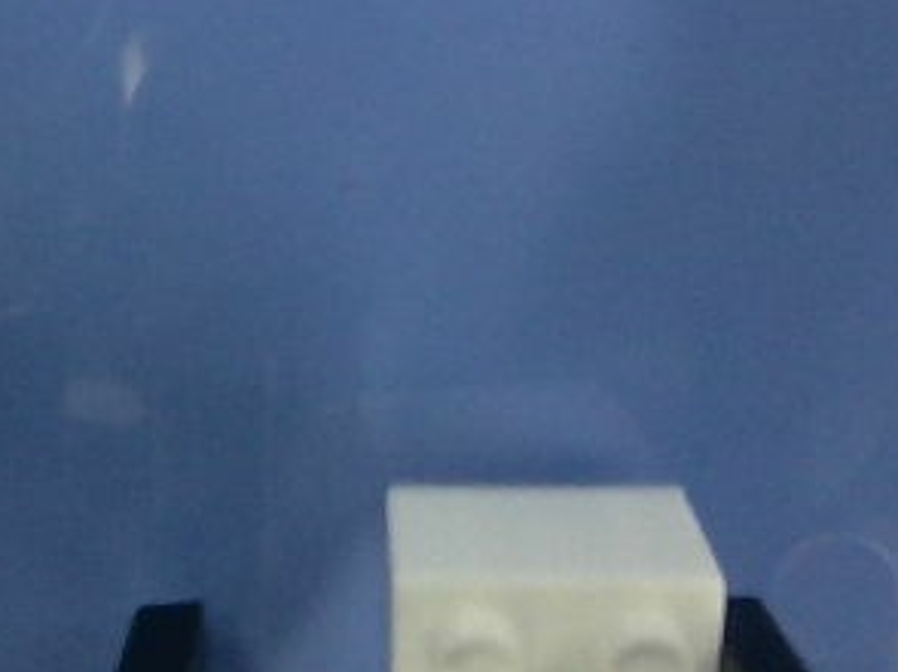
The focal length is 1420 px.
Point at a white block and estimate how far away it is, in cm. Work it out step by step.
Pixel: (560, 609)
Edge pixels: (392, 670), (716, 670)
Apparent span = 716 - 392 = 324 px
True span ≈ 3.1 cm
Depth = focal length * true span / apparent span = 1420 * 3.1 / 324 = 13.6 cm
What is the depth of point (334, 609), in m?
0.16
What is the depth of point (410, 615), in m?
0.14
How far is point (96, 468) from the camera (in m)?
0.15
